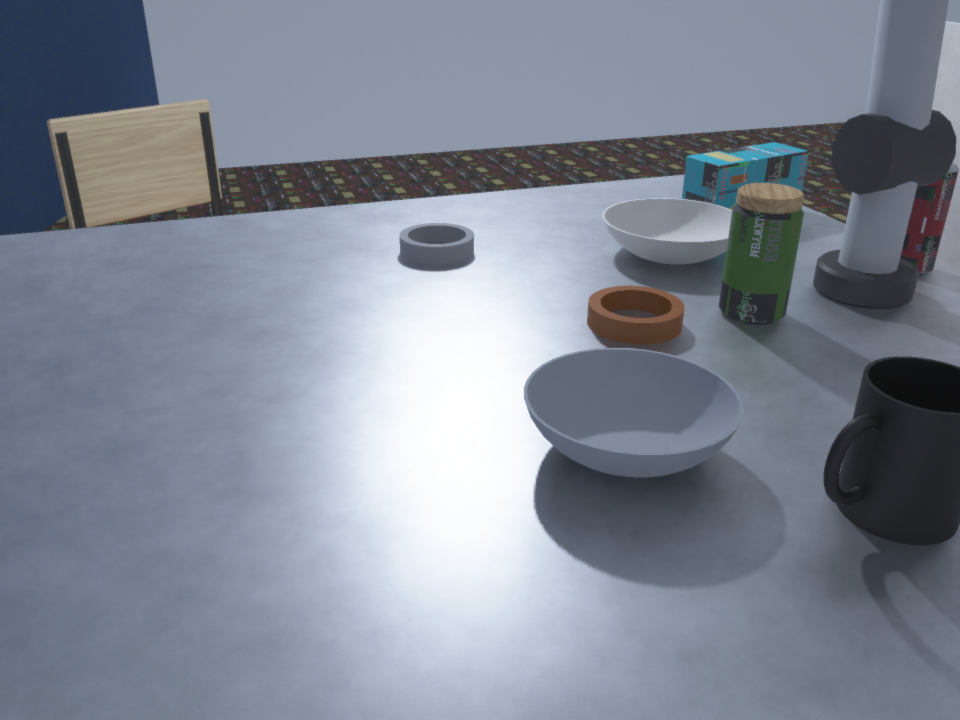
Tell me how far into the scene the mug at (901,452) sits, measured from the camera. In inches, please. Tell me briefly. In this image, the depth of the mug at (901,452) is roughly 22.6 inches.
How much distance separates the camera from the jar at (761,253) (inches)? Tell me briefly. Looking through the camera, the jar at (761,253) is about 34.8 inches away.
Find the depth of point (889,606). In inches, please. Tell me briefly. Point (889,606) has a depth from the camera of 21.4 inches.
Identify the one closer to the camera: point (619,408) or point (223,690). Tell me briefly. Point (619,408) and point (223,690) differ in depth, and the closer of them is point (223,690).
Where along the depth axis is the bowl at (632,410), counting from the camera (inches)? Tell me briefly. The z-distance from the camera to the bowl at (632,410) is 29.5 inches.
